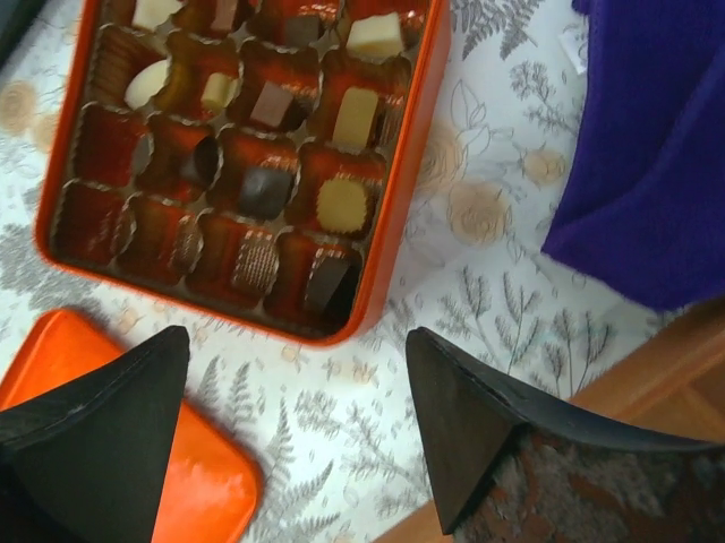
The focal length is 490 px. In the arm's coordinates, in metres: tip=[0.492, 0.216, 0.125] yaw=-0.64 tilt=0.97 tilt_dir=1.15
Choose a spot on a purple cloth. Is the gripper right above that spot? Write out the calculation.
Purple cloth: at (675, 146)
Going straight down, the gripper lands at: (342, 328)
Offset right in the picture ≈ 0.134 m
Offset up in the picture ≈ 0.075 m
Picture right, in the arm's axes = (cos(yaw), sin(yaw)) = (cos(-0.64), sin(-0.64)) = (0.802, -0.597)
Picture up, in the arm's axes = (-sin(yaw), cos(yaw)) = (0.597, 0.802)
Move = offset right · picture right + offset up · picture up = 0.134 · (0.802, -0.597) + 0.075 · (0.597, 0.802) = (0.152, -0.020) m
Target = tip + move = (0.492, 0.216) + (0.152, -0.020) = (0.644, 0.196) m
Distance to move = √(0.152² + (-0.020)²) = 0.153 m
Lined up (within 0.02 m)? 0.153 ≥ 0.02, so no
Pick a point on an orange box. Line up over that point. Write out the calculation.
Orange box: at (395, 216)
Going straight down, the gripper lands at: (342, 328)
Offset right in the picture ≈ 0.020 m
Offset up in the picture ≈ 0.051 m
Picture right, in the arm's axes = (cos(yaw), sin(yaw)) = (cos(-0.64), sin(-0.64)) = (0.802, -0.597)
Picture up, in the arm's axes = (-sin(yaw), cos(yaw)) = (0.597, 0.802)
Move = offset right · picture right + offset up · picture up = 0.020 · (0.802, -0.597) + 0.051 · (0.597, 0.802) = (0.046, 0.029) m
Target = tip + move = (0.492, 0.216) + (0.046, 0.029) = (0.538, 0.245) m
Distance to move = √(0.046² + 0.029²) = 0.054 m
Already lined up (within 0.02 m)? 0.054 ≥ 0.02, so no
